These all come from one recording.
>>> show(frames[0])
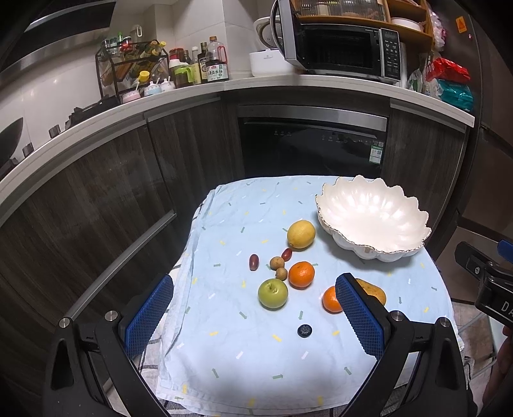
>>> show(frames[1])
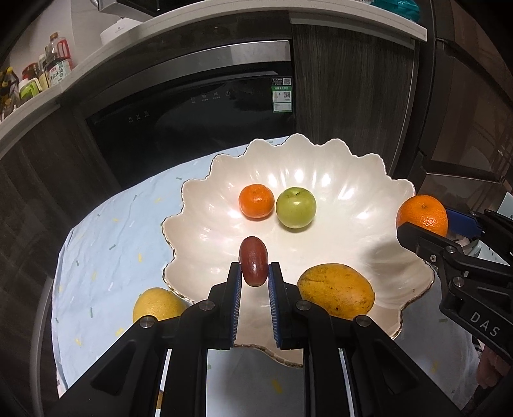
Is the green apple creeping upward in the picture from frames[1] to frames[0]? No.
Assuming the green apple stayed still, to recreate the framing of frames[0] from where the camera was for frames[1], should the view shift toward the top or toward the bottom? Toward the top.
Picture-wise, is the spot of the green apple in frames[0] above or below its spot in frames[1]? Below.
